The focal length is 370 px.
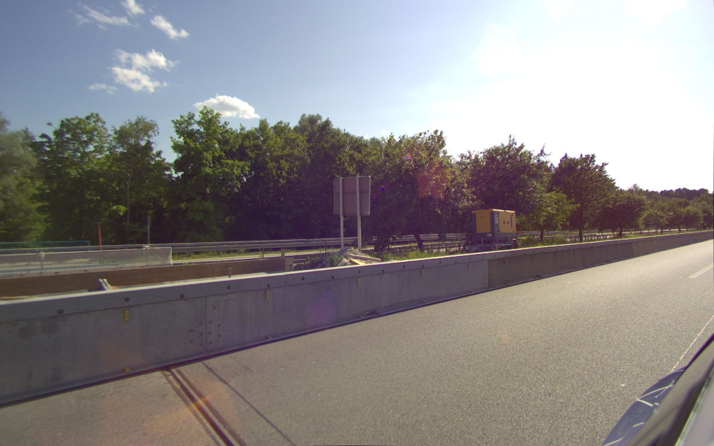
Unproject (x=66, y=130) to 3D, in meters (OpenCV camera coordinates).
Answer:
(-21.02, -6.24, 27.13)

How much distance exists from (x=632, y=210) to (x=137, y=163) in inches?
1784

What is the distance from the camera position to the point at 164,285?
26.8ft

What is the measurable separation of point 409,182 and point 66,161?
2621cm

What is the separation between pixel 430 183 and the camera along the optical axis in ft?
53.4

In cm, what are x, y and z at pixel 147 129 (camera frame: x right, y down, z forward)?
(-1494, -627, 2688)

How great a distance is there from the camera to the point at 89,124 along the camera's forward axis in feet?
87.8

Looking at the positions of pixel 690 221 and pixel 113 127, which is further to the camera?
pixel 690 221

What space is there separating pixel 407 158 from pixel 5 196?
65.7m

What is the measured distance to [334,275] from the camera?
1107cm

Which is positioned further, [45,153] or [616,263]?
[45,153]

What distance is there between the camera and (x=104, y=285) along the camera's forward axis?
799cm

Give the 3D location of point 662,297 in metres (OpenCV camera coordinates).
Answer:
(6.01, 1.47, 7.15)

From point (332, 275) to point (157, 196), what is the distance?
82.9 feet

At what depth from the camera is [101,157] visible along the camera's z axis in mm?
27043

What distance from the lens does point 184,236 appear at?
93.4ft

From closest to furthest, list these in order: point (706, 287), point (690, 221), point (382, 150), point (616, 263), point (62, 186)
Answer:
point (706, 287) < point (616, 263) < point (382, 150) < point (62, 186) < point (690, 221)

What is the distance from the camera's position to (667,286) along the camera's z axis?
8517 mm

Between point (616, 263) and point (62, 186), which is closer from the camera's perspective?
point (616, 263)

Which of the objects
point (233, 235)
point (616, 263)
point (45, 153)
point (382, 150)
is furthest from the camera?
point (233, 235)

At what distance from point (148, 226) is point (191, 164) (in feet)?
17.5

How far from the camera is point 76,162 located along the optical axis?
2755cm

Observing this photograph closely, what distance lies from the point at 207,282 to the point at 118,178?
28266mm
